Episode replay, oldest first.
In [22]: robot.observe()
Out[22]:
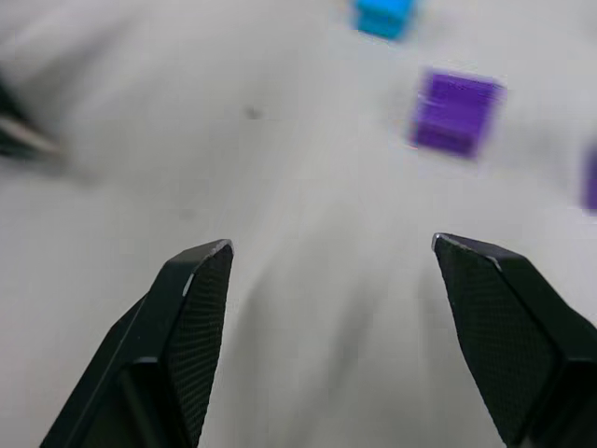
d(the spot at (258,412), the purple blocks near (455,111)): 14.0 centimetres
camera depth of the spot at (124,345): 6.0 centimetres
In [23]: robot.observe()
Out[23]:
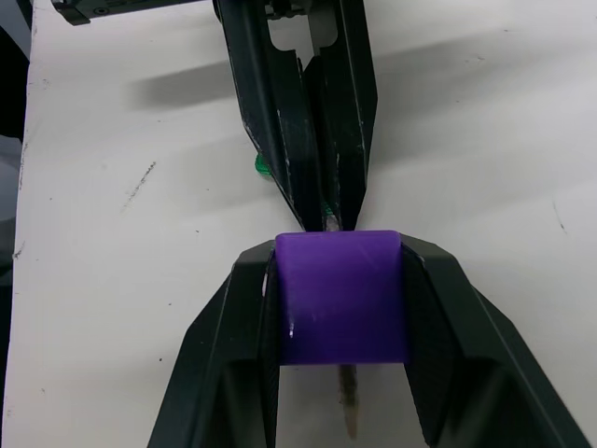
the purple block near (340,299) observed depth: 7.8 centimetres
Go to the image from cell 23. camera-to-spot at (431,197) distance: 11.5 centimetres
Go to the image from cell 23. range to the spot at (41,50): 15.3 centimetres
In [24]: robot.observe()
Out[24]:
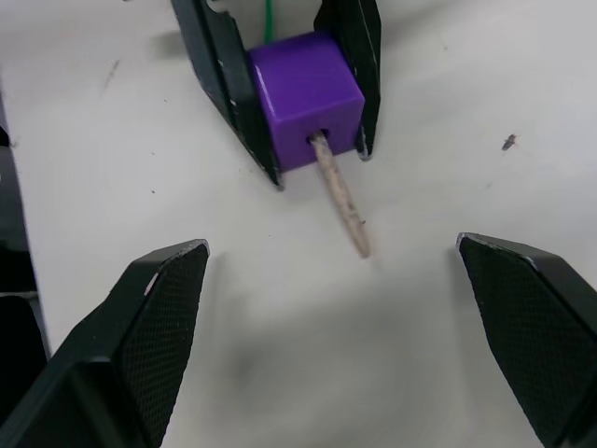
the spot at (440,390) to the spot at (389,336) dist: 1.9 centimetres
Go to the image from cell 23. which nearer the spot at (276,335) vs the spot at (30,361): the spot at (276,335)
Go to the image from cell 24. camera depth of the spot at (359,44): 11.3 centimetres
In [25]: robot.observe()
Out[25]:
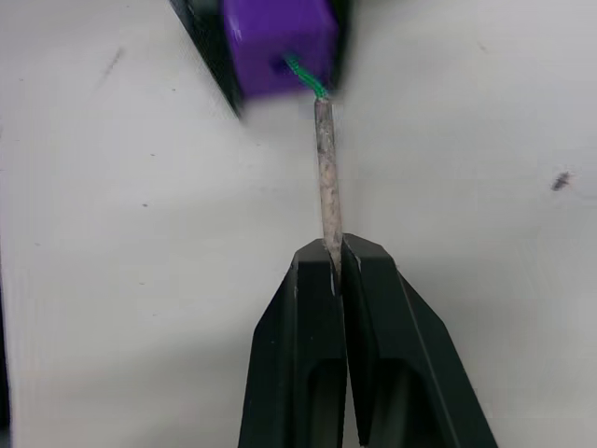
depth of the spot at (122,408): 9.2 centimetres
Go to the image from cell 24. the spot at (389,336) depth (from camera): 10.7 centimetres
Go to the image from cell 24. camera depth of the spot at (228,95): 11.0 centimetres
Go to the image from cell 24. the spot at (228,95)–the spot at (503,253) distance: 8.6 centimetres
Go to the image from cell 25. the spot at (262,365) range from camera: 6.3 centimetres
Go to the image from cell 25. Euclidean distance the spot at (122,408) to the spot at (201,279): 3.7 centimetres
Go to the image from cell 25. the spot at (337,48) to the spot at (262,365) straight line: 10.8 centimetres
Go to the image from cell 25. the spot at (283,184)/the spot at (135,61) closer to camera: the spot at (283,184)
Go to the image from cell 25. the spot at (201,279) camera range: 10.3 centimetres
